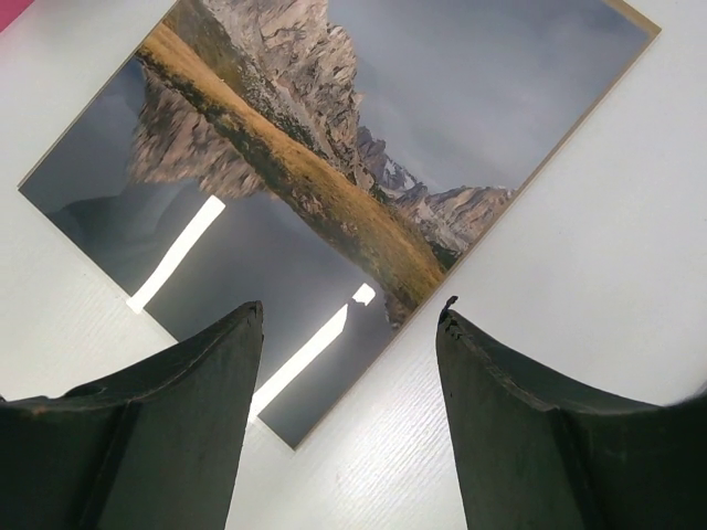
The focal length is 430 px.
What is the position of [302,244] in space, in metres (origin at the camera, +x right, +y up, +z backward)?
(-0.039, 0.015, -0.319)

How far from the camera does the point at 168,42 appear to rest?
0.339 meters

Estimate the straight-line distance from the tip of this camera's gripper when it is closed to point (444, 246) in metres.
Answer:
0.177

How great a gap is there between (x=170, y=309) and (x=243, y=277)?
61 mm

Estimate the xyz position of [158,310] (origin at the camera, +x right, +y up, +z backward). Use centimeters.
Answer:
(-14.9, -3.5, -32.6)

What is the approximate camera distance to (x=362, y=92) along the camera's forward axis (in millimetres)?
323

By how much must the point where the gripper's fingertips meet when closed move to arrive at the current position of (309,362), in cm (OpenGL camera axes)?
(-3.0, -5.3, -16.4)

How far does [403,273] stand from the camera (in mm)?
312

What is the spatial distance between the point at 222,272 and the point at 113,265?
8.8cm

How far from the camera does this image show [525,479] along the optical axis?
0.073 meters

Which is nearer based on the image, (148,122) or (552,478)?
(552,478)

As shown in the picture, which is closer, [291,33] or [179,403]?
[179,403]

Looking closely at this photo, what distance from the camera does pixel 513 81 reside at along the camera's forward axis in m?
0.315

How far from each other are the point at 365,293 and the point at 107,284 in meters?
0.199

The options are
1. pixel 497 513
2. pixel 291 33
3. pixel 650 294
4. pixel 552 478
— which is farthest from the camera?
pixel 291 33

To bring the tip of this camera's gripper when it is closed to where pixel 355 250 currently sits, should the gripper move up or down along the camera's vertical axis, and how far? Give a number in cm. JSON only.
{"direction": "up", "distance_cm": 2.9}

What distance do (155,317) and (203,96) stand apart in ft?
0.571

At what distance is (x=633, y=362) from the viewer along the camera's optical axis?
0.973 feet

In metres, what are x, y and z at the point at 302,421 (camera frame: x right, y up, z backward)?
(-0.038, -0.113, -0.311)

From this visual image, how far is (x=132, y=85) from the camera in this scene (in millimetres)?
339

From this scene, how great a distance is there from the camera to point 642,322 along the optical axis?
29.8cm

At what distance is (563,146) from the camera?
1.015 ft

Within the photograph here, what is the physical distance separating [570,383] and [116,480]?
8.0cm

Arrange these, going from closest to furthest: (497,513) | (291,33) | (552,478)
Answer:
1. (552,478)
2. (497,513)
3. (291,33)

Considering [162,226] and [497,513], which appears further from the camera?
[162,226]

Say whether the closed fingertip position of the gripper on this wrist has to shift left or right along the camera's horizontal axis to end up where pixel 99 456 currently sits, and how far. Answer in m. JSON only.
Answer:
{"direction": "left", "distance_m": 0.031}

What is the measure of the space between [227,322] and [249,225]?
208 mm
